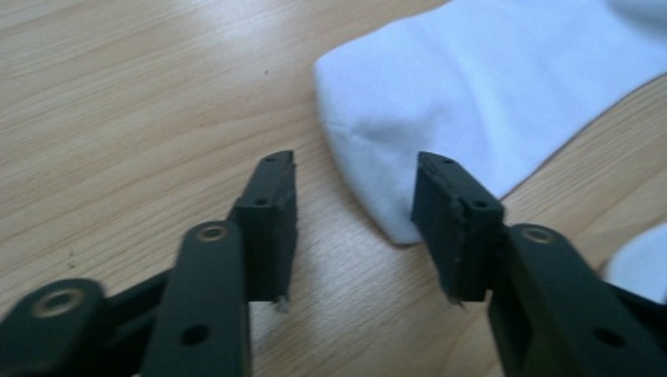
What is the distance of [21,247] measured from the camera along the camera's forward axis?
111 mm

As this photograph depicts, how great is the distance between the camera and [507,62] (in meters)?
0.14

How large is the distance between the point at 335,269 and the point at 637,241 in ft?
0.32

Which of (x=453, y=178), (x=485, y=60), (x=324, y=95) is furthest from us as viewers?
(x=485, y=60)

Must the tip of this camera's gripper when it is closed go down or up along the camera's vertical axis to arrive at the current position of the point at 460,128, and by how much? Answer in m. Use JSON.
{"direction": "up", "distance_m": 0.024}

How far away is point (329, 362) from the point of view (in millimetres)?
96

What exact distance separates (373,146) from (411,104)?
2.0 cm

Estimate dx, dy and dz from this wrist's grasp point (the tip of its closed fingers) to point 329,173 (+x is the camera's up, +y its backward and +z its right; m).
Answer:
(0.007, -0.010, -0.011)

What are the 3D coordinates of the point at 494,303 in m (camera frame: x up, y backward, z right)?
(-0.025, -0.074, 0.035)

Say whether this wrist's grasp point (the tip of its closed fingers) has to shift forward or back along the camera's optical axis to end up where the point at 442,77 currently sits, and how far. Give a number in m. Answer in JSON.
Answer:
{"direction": "forward", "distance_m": 0.020}

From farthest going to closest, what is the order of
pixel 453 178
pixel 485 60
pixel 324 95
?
pixel 485 60
pixel 324 95
pixel 453 178

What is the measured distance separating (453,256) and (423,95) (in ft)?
0.22

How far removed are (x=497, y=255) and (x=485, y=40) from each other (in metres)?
0.11

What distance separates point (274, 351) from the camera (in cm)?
9.7

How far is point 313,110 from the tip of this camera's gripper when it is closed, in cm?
4.3

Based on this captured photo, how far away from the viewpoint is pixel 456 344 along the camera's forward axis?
97 millimetres

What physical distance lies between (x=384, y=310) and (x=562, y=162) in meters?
0.08

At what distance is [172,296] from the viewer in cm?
5.7

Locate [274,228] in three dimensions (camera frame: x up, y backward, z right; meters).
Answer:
(-0.009, -0.075, -0.013)

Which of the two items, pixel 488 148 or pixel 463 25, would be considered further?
pixel 463 25

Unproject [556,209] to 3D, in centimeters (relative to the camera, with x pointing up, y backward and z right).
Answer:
(-0.7, -11.4, 7.5)

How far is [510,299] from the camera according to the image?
69 millimetres

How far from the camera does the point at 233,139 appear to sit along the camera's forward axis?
0.422ft

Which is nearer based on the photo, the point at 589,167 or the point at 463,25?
the point at 589,167

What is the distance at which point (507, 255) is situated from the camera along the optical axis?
7.0cm

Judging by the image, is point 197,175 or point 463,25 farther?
point 463,25

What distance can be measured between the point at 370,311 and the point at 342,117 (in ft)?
0.21
